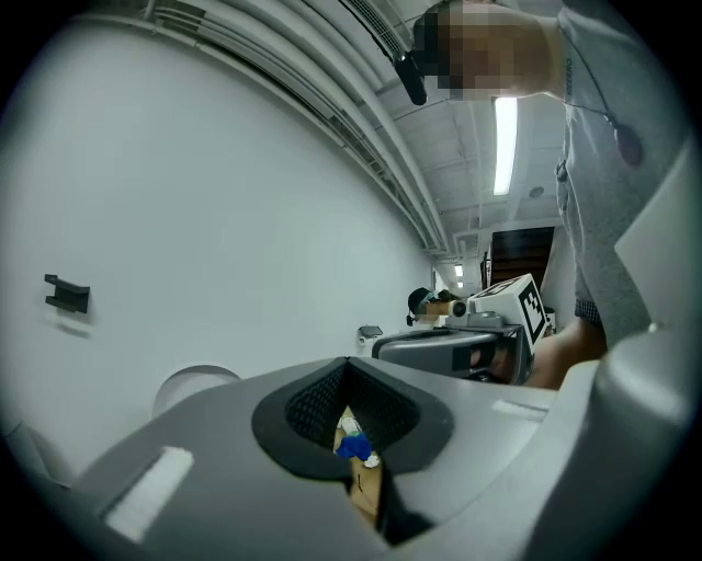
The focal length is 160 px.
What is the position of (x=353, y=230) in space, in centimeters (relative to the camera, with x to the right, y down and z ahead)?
(3.8, -39.7, 136.2)

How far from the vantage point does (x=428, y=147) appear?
1.43 meters

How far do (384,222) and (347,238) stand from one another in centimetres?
77.0

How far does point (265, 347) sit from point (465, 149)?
250.4 centimetres

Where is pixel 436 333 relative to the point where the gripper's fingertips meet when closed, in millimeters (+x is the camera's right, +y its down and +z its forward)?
(90, 10, 59)

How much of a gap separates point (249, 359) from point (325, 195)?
113.0 centimetres

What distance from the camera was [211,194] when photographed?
556mm

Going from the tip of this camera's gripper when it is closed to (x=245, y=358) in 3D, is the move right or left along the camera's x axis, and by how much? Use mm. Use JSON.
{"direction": "left", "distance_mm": 489}

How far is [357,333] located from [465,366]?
125.0 centimetres

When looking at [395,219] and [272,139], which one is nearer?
[272,139]

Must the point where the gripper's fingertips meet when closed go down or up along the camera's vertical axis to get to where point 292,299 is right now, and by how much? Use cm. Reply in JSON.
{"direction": "down", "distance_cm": 6.9}

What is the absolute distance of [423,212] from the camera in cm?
204.5

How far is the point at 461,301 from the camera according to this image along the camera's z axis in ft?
0.57

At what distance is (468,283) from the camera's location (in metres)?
4.26

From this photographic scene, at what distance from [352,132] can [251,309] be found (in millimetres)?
1555

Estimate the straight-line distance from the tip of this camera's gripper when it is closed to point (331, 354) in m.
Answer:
1.07

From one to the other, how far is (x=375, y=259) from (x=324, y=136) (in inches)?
47.97

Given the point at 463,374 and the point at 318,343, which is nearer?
the point at 463,374

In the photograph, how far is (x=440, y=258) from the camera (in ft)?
12.25

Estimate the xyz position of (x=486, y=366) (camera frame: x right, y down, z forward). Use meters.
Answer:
(0.120, 0.078, 0.110)

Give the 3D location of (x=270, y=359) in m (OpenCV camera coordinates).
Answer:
(-0.399, 0.419, 0.741)

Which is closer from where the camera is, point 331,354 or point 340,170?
point 331,354

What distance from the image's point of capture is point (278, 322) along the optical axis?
80.2cm

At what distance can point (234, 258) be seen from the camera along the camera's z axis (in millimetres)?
654

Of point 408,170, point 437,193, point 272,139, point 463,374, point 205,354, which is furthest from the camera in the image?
point 437,193

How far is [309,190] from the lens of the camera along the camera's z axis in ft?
3.34

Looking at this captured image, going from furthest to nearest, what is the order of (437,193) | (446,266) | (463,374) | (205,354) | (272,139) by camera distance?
(446,266), (437,193), (272,139), (205,354), (463,374)
